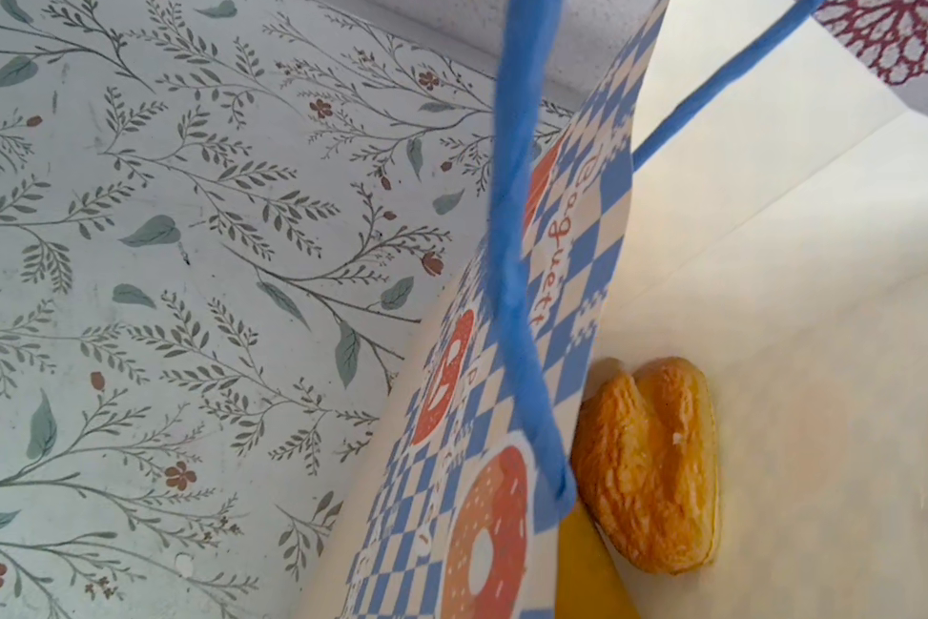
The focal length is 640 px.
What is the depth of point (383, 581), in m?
0.202
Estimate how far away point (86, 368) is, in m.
0.338
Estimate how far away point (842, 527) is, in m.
0.236
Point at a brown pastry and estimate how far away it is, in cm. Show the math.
Pixel: (648, 469)
Endpoints: (640, 368), (650, 572)
Size in the image = sqrt((650 - 640)^2 + (572 - 368)^2) = 204 px
Actual size: about 10.1 cm
Distance from the camera = focal length * actual size / size in the image = 640 * 10.1 / 204 = 31.7 cm
